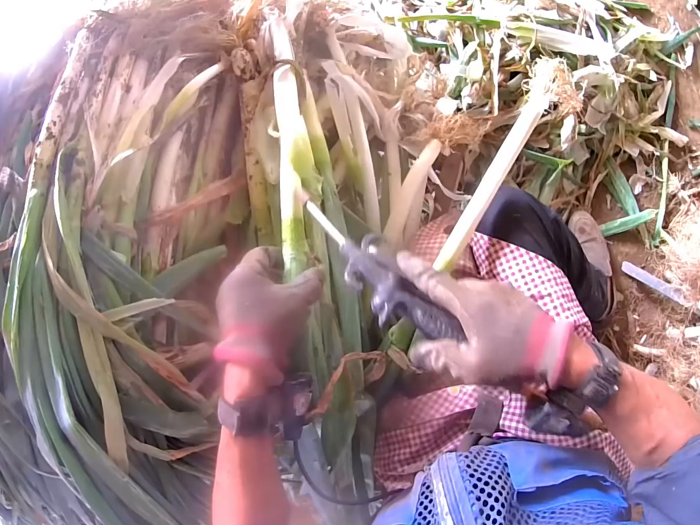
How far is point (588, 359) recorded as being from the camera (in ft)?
0.785

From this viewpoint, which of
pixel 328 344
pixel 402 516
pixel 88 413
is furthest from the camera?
pixel 328 344

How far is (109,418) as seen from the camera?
28.7 cm

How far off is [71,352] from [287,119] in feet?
1.203

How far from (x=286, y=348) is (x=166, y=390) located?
0.177 meters

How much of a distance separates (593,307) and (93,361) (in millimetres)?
763

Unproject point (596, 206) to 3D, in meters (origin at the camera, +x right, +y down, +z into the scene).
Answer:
(0.600, -0.143, 0.727)

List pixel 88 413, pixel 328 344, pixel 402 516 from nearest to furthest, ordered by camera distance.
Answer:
pixel 402 516 < pixel 88 413 < pixel 328 344

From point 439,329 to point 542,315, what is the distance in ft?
0.296

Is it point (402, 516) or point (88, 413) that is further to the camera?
point (88, 413)

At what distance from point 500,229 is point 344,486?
1.375 feet

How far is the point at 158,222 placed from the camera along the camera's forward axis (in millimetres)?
395

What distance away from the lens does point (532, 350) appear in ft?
0.807

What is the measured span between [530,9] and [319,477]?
1.015 metres

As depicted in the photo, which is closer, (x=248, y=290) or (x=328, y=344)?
(x=248, y=290)

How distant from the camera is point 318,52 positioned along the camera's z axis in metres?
0.490

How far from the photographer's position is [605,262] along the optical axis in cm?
65.2

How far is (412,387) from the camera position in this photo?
17.53 inches

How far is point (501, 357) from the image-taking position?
251mm

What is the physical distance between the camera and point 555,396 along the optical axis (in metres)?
0.271

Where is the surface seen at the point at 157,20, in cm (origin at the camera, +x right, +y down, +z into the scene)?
(-26.0, -34.8, 37.4)

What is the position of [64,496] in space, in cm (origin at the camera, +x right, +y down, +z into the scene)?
(-50.0, 41.5, 38.9)
